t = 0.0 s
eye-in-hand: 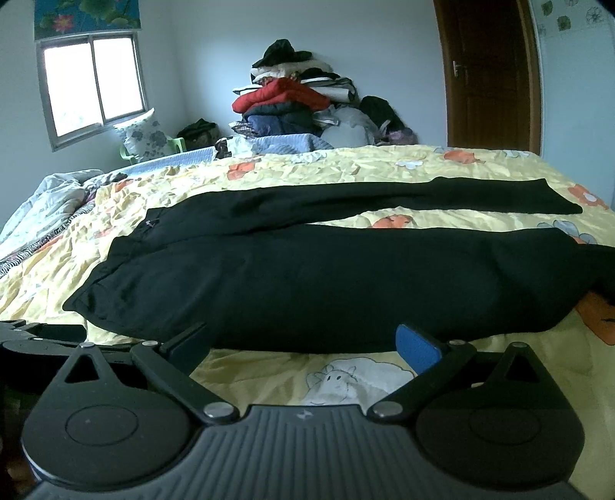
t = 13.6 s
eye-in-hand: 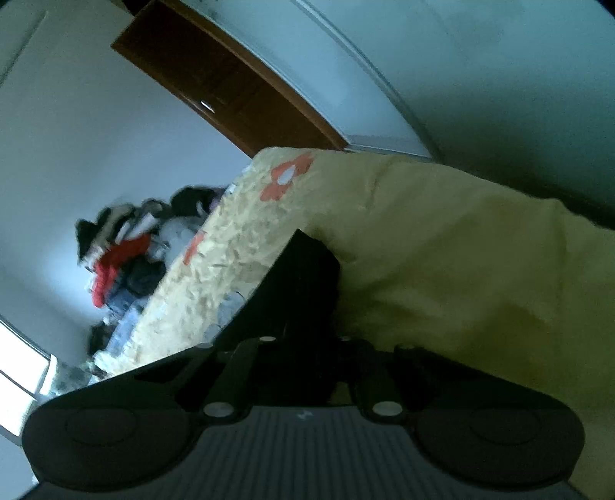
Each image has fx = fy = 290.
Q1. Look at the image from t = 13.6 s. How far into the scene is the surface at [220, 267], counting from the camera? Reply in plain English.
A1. 35.1 centimeters, roughly.

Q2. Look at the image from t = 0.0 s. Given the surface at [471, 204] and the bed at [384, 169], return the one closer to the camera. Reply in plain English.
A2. The surface at [471, 204] is closest.

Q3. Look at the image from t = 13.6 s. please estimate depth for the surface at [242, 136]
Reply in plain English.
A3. Roughly 216.4 centimeters.

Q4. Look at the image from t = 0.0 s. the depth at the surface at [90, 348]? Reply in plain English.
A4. That's 7.0 centimeters.

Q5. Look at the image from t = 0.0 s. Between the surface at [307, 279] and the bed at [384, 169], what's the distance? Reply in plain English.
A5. Estimated: 37.7 centimeters.

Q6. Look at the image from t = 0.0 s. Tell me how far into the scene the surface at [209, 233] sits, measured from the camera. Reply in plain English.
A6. 41.1 centimeters from the camera.

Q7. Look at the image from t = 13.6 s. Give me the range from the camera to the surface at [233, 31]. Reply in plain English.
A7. The camera is 92.0 centimeters from the surface at [233, 31].

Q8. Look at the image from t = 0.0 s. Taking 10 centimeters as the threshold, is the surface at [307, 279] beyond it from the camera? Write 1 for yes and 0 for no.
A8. 1

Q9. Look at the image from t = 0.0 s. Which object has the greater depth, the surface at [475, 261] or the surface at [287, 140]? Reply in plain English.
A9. The surface at [287, 140] is further away.

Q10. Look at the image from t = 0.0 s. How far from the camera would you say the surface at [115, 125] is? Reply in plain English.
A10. 188.4 centimeters, roughly.

